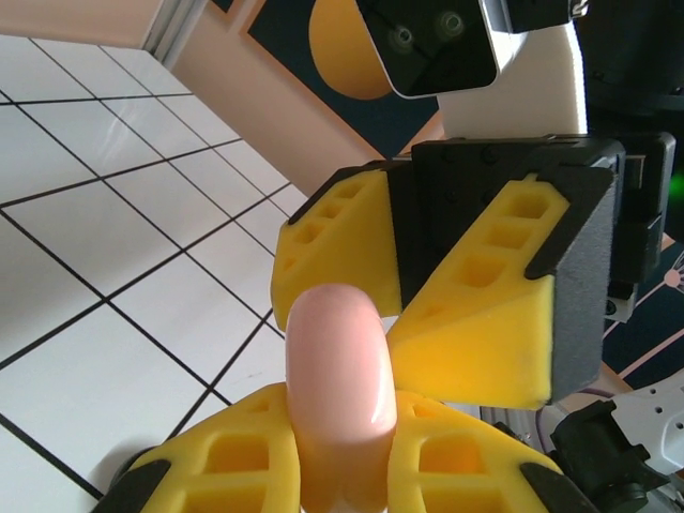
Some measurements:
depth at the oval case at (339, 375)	0.072 m
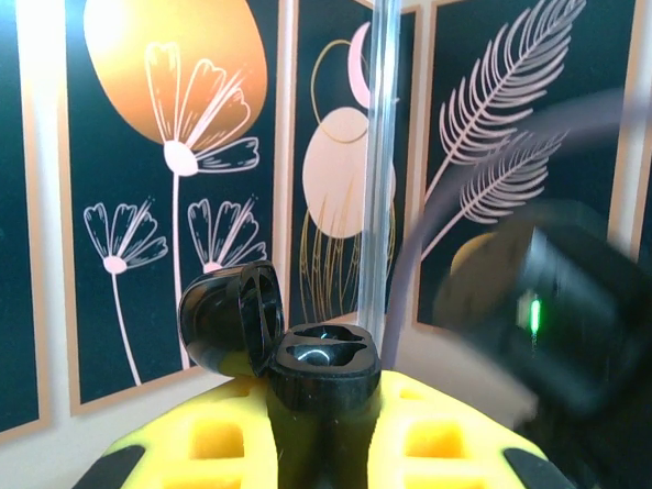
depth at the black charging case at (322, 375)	0.074 m
